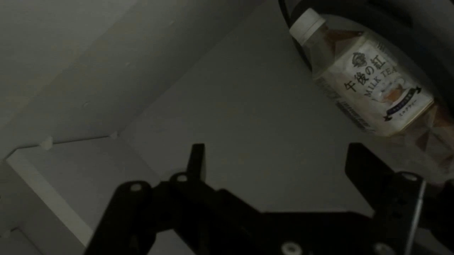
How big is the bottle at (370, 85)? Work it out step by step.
Physical span ≈ 13.9 cm
Edge pixels: (301, 15), (409, 125)
Span in the image = sqrt((409 - 301)^2 + (125 - 15)^2) = 154 px
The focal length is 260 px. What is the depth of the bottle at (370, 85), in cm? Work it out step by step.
Depth = focal length * physical span / span in the image = 260 * 13.9 / 154 = 23.5 cm
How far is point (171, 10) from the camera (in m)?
0.254
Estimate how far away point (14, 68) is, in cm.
16.7
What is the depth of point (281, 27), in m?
0.440
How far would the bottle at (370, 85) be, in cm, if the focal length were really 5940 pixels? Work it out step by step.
Depth = focal length * physical span / span in the image = 5940 * 13.9 / 154 = 536.1 cm
